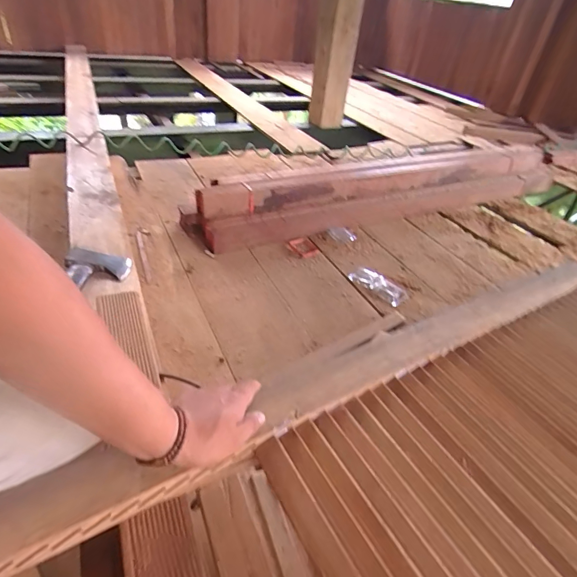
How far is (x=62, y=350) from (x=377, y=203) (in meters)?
1.116

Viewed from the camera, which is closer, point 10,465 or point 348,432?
point 10,465

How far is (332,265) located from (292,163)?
754 millimetres

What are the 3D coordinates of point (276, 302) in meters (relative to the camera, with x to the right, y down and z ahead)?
(-0.027, 0.032, 0.923)

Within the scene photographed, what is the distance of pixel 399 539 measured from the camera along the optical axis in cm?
39.8

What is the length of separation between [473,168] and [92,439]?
5.151 feet

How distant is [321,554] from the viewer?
0.385 metres

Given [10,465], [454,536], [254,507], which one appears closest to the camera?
[10,465]

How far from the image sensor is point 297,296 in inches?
37.16

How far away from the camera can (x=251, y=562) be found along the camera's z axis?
19.53 inches

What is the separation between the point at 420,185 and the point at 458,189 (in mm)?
159

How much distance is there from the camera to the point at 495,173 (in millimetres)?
1555

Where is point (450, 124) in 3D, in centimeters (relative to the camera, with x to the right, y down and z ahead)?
(107.4, -108.9, 253.5)

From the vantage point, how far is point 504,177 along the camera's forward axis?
1514 millimetres

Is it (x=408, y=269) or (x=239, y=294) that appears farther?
(x=408, y=269)

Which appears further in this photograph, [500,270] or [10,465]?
[500,270]

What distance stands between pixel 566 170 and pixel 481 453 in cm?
199.4

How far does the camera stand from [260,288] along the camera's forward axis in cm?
96.3

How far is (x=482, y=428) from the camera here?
520 mm

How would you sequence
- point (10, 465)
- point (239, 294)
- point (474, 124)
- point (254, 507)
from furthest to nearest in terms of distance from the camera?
point (474, 124)
point (239, 294)
point (254, 507)
point (10, 465)

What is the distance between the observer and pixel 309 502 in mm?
410

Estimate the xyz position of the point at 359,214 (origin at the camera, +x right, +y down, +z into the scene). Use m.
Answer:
(0.226, -0.240, 1.235)

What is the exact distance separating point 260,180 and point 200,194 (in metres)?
0.191
